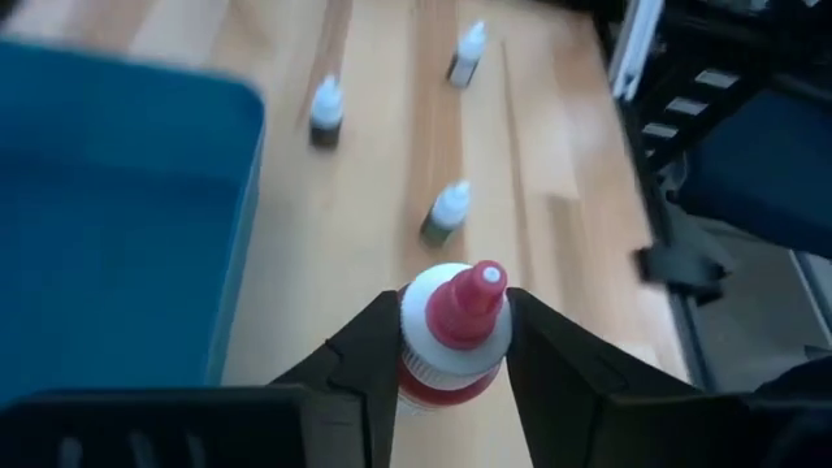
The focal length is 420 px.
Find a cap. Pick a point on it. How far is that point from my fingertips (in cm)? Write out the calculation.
Where the fingertips would meet: at (458, 311), depth: about 11.0 cm
Cap: at (466, 300), depth: about 8.3 cm
Forward = object depth - fingertip depth = 8.3 - 11.0 = -2.7 cm
Right of the fingertips: about -0.1 cm
Down from the fingertips: about -0.7 cm
Total distance = sqrt(forward^2 + right^2 + down^2) = sqrt((-2.7)^2 + (-0.1)^2 + (-0.7)^2) = 2.8 cm
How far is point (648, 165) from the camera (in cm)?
34.0
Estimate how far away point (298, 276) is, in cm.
22.6
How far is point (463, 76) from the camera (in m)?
0.321
